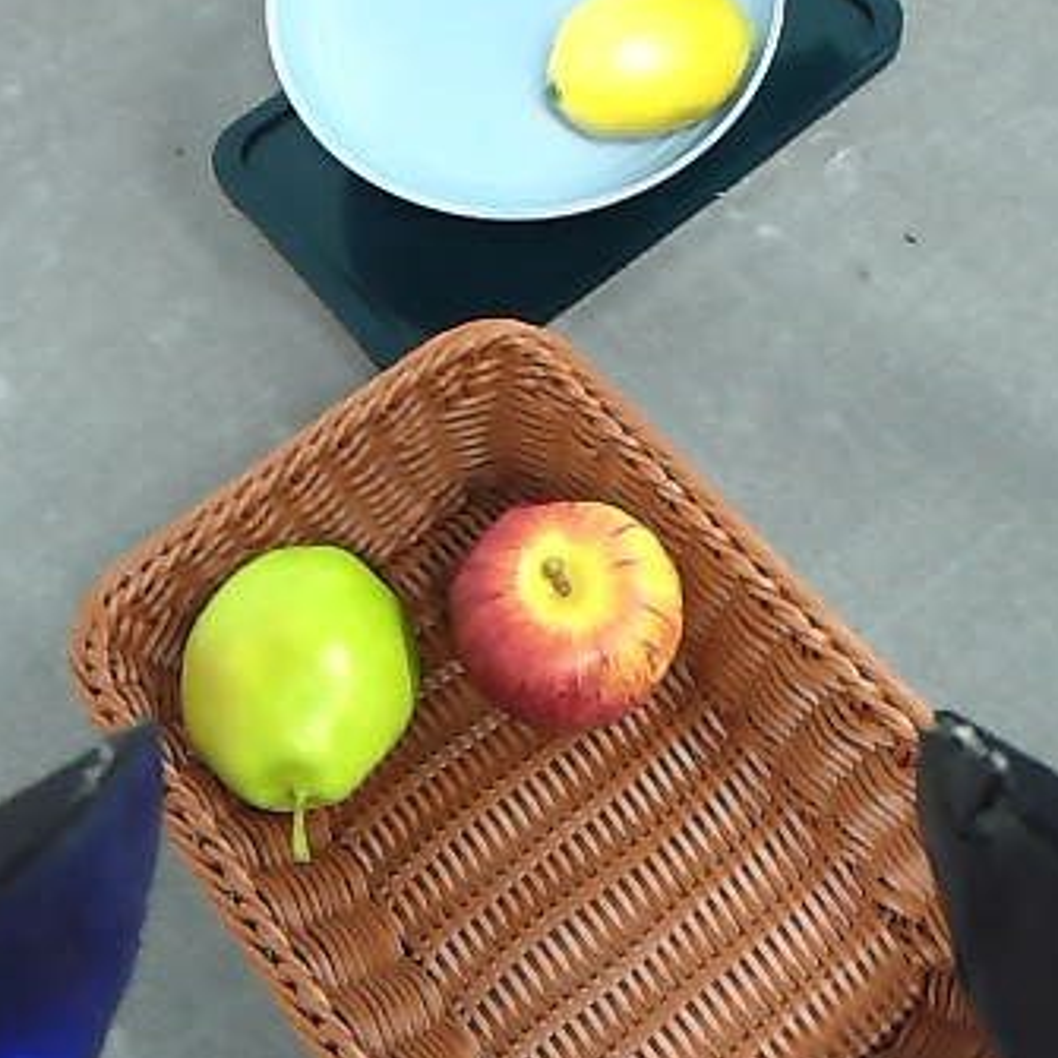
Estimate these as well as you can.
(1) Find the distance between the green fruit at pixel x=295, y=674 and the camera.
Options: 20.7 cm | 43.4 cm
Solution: 43.4 cm
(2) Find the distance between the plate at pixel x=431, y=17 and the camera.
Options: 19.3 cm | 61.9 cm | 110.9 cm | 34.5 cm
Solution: 61.9 cm
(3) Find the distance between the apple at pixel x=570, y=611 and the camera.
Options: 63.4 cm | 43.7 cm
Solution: 43.7 cm
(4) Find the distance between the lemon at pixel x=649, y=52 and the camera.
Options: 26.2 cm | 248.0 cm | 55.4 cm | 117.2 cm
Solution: 55.4 cm
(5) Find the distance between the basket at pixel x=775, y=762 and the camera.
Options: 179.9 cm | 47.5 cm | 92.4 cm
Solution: 47.5 cm
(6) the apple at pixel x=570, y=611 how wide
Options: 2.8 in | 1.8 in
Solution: 2.8 in
